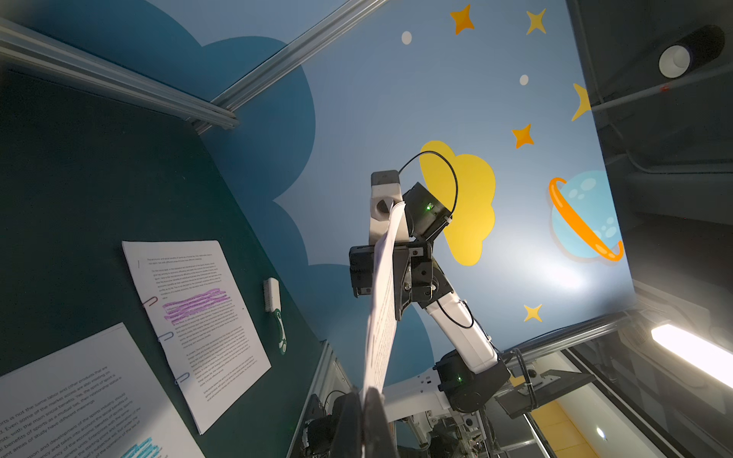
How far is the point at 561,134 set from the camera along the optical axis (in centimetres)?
66.0

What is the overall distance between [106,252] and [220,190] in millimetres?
335

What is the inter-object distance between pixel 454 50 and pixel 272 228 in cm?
65.3

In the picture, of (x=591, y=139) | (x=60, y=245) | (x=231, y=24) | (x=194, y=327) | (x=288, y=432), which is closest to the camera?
(x=60, y=245)

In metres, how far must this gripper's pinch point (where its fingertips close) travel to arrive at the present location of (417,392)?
0.493

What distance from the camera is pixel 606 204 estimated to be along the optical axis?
696mm

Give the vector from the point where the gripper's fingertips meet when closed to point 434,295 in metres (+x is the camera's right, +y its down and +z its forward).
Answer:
(0.116, 0.020, 0.315)

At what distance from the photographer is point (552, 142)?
667 millimetres

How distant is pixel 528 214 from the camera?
718 millimetres

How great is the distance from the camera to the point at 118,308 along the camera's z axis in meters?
0.350

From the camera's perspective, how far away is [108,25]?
1.244 feet

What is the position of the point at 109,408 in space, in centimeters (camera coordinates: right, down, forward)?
(-29.9, 17.5, 30.1)

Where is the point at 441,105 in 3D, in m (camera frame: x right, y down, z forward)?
(0.205, -0.346, 0.660)

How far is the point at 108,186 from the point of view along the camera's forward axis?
1.327 ft

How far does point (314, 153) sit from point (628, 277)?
96.5 centimetres

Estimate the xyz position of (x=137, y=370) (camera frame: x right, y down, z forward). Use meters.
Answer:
(-0.301, 0.151, 0.343)

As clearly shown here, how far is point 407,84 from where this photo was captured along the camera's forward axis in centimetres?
65.3

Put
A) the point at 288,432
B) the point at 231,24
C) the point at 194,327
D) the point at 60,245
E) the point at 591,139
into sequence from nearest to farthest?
the point at 60,245, the point at 194,327, the point at 231,24, the point at 288,432, the point at 591,139

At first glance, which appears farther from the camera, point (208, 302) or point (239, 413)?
point (208, 302)

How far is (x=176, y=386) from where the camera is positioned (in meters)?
0.381

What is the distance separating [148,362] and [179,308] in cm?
9.2

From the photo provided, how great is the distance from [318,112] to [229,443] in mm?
697

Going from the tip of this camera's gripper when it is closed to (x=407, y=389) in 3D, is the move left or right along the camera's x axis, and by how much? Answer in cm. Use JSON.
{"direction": "right", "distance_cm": 9.7}

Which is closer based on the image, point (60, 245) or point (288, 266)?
point (60, 245)

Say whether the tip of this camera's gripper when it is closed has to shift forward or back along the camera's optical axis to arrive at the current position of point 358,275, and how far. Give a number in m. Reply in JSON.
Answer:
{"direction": "forward", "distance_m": 0.225}

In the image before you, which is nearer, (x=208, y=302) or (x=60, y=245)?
(x=60, y=245)

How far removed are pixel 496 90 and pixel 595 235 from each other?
47.1 centimetres
